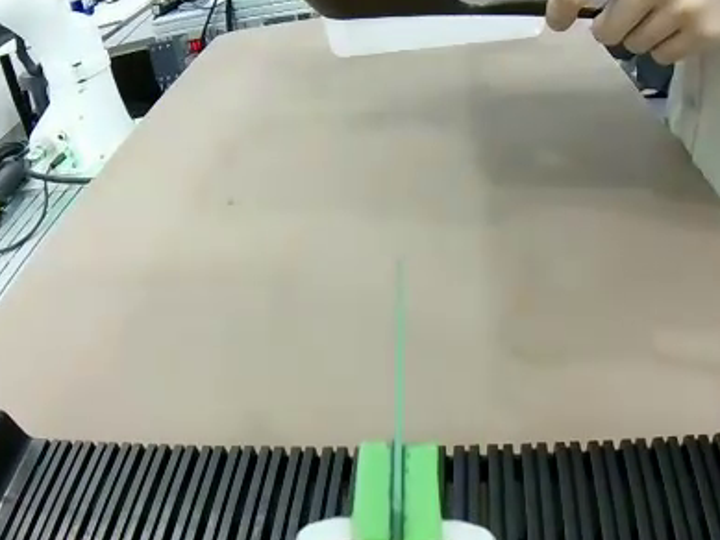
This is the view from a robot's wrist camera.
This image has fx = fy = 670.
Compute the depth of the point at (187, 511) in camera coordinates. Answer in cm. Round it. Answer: Along the camera's viewing axis, the point at (187, 511) is 29 cm out.
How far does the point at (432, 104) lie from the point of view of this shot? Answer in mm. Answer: The point at (432, 104) sits 692 mm from the camera.
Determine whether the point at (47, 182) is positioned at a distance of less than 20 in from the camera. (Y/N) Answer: N.
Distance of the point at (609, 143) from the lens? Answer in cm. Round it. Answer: The camera sees the point at (609, 143) at a depth of 57 cm.
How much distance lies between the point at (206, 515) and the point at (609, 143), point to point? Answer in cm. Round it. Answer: As the crow flies, the point at (206, 515) to the point at (609, 143) is 47 cm.
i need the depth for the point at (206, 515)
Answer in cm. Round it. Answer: The range from the camera to the point at (206, 515) is 29 cm.
